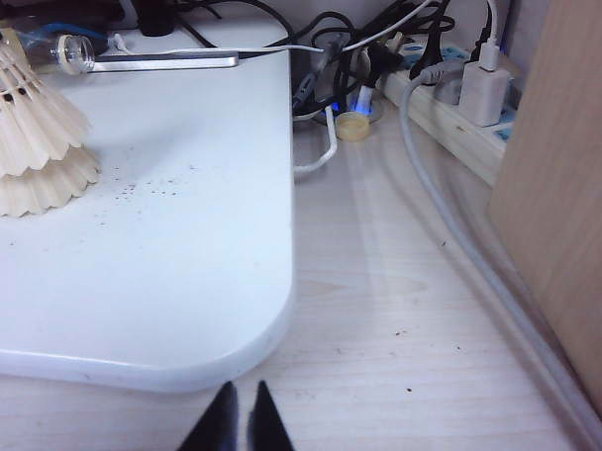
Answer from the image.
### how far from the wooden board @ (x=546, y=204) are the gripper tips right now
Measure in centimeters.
21.0cm

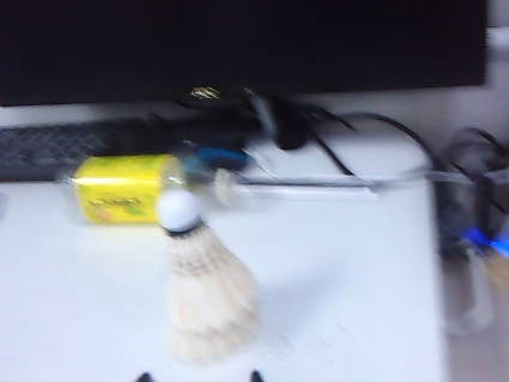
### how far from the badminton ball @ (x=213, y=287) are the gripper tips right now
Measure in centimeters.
25.0cm

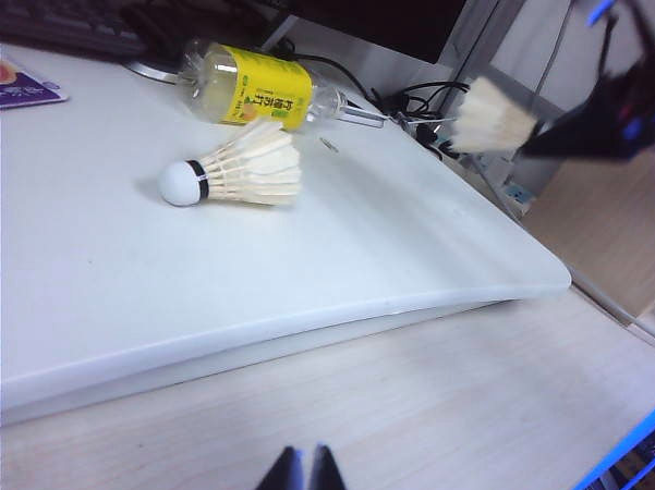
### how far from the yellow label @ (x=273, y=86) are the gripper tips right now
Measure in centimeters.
40.5cm

